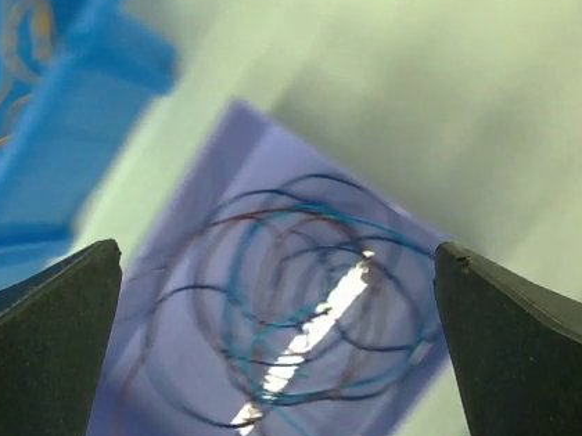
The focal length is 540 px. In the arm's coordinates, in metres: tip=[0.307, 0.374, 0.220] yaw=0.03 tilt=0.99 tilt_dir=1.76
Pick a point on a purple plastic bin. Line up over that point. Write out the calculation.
Purple plastic bin: pixel (250, 154)
Where the gripper would land: (355, 244)
Gap right in the image ≈ -0.067 m
Gap up in the image ≈ 0.059 m
Image right, in the arm's axes = (cos(yaw), sin(yaw)) = (cos(0.03), sin(0.03)) = (1.000, 0.030)
Image up, in the arm's axes = (-sin(yaw), cos(yaw)) = (-0.030, 1.000)
Move = gap right × image right + gap up × image up = -0.067 × (1.000, 0.030) + 0.059 × (-0.030, 1.000) = (-0.069, 0.057) m
New position = tip + move = (0.307, 0.374) + (-0.069, 0.057) = (0.238, 0.431) m
Distance to move = √((-0.069)² + 0.057²) = 0.089 m
Already lined up (within 0.02 m)? 0.089 ≥ 0.02, so no
